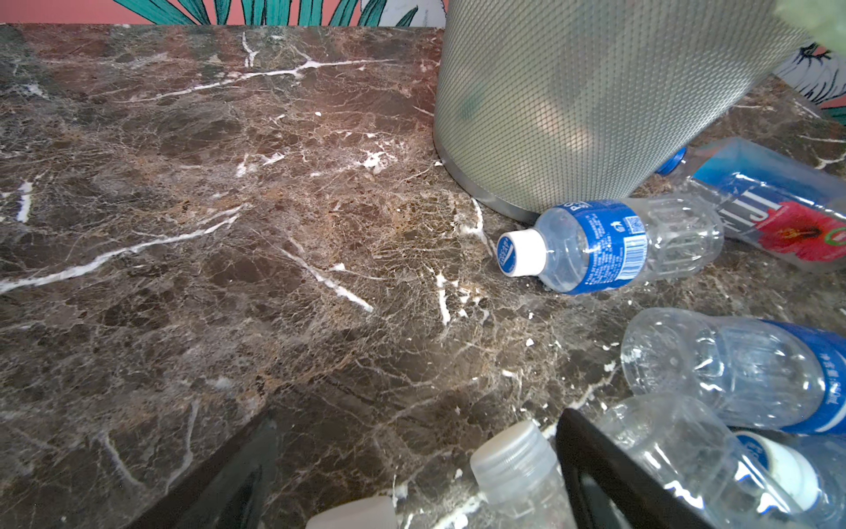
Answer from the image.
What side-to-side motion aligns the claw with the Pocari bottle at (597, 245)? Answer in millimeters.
121 millimeters right
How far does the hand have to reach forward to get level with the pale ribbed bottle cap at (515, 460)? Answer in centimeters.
2.1 centimeters
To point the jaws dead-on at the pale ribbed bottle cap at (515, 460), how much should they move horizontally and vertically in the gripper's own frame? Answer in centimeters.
4.8 centimeters right, then 5.3 centimeters down
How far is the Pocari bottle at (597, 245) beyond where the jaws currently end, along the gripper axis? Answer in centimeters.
11.2 centimeters
